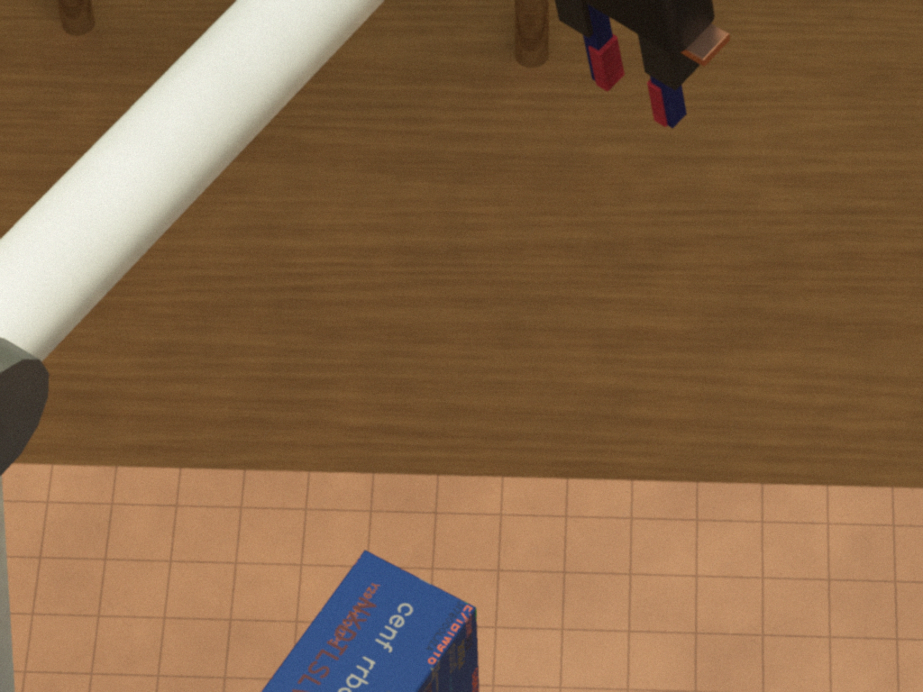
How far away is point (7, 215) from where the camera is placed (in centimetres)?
283.6

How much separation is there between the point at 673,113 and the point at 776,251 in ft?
3.470

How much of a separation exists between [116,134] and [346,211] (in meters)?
1.474

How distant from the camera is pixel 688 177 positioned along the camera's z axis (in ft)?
9.331

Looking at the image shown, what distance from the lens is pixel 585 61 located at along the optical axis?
9.563 feet

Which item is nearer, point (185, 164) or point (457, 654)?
point (185, 164)

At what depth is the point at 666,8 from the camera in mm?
1645

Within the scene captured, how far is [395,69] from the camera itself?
291.4 cm

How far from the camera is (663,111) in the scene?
1751mm

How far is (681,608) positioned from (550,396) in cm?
102.9

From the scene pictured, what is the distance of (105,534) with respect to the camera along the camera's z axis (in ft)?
5.677

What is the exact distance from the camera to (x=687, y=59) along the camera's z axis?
5.610 ft

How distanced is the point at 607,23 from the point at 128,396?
105.8 cm

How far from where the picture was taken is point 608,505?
173.4 cm

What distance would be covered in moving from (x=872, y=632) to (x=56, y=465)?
0.410 metres

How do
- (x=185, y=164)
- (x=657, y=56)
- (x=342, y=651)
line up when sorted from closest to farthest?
(x=185, y=164) < (x=342, y=651) < (x=657, y=56)

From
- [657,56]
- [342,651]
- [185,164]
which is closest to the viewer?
[185,164]

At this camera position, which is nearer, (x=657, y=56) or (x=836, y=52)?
(x=657, y=56)

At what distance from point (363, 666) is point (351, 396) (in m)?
1.287

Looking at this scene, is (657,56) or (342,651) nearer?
(342,651)

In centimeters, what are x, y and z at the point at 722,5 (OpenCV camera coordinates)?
(21.7, -28.3, 294.6)

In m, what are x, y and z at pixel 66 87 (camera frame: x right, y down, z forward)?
(-0.325, -0.212, 2.910)

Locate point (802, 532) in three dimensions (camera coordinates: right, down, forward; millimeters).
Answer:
(166, 91, 1723)
